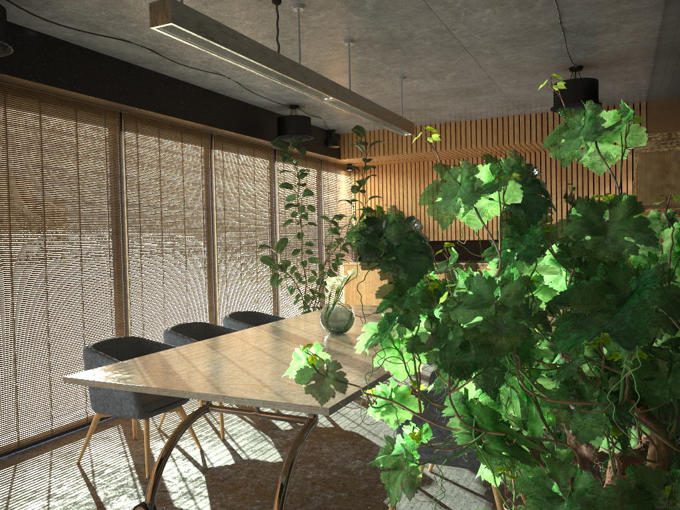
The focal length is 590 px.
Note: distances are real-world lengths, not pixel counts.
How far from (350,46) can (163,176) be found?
2.54 metres

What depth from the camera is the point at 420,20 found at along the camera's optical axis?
482 centimetres

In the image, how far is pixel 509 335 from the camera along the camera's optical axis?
67cm

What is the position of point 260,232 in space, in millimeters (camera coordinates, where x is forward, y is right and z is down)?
(8256, -1112, -312)

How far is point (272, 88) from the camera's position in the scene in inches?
271

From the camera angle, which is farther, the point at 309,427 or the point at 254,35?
the point at 254,35

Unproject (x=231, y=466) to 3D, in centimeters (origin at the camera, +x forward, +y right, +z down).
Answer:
(452, -83, 162)

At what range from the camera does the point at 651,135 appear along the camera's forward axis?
10.7ft

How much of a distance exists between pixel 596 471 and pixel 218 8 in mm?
4151

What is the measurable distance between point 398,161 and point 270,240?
3186 millimetres

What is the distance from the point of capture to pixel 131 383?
3378 millimetres

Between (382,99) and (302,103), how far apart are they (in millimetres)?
1043

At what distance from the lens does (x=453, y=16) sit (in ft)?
15.5

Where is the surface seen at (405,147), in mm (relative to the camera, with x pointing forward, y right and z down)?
(9526, 1058, -1746)

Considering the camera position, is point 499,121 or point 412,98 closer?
point 412,98

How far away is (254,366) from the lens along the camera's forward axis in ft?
12.3

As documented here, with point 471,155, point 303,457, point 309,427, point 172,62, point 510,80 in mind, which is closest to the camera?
point 309,427

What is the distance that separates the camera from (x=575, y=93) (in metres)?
6.10

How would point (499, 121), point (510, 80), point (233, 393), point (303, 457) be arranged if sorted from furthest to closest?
point (499, 121), point (510, 80), point (303, 457), point (233, 393)

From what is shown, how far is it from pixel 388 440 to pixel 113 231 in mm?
5573

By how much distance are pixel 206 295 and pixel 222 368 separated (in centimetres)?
356

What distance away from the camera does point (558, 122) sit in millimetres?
8527
